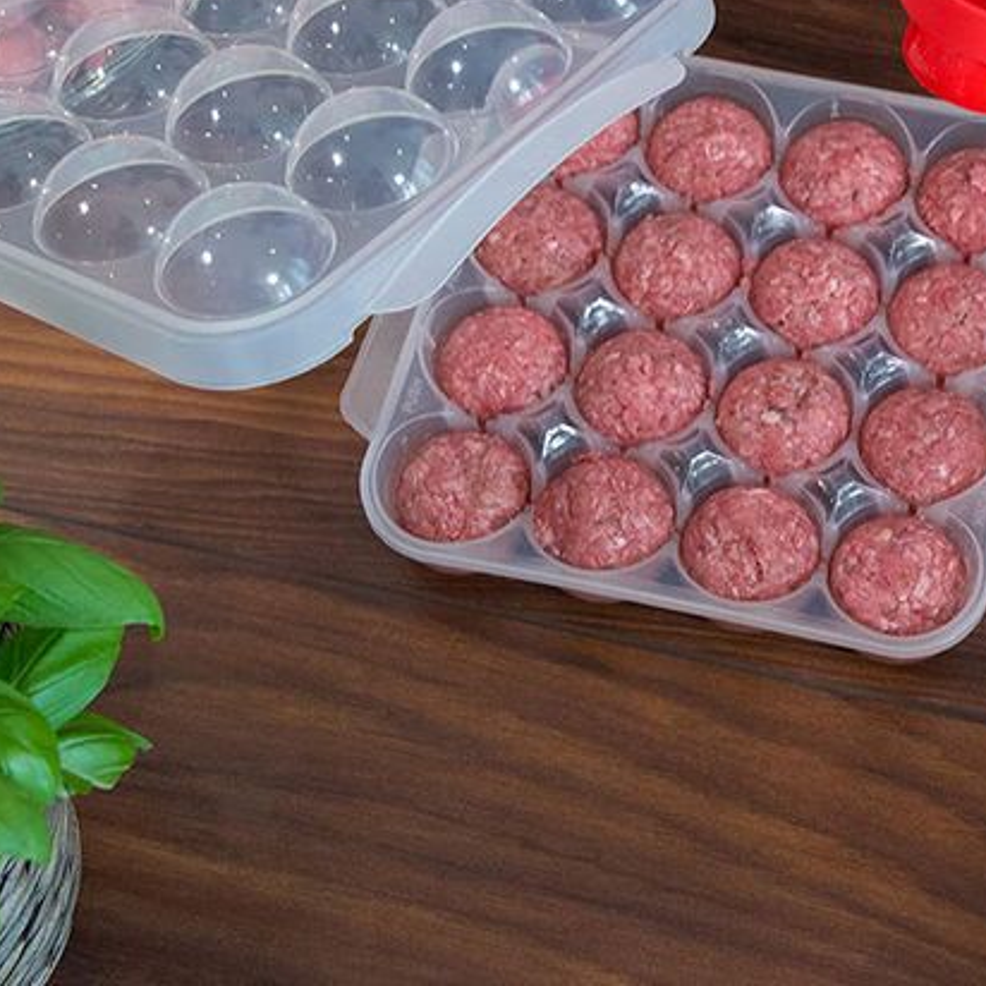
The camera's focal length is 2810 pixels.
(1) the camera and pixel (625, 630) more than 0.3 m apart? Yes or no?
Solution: Yes
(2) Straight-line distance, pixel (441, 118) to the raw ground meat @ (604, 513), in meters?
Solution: 0.111 m
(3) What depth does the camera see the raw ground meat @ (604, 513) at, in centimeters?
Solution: 73.7 cm
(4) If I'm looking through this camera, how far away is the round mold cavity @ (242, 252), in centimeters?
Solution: 68.7 cm
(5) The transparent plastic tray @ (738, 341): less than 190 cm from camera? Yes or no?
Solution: Yes
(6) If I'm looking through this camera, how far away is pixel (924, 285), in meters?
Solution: 0.787 m
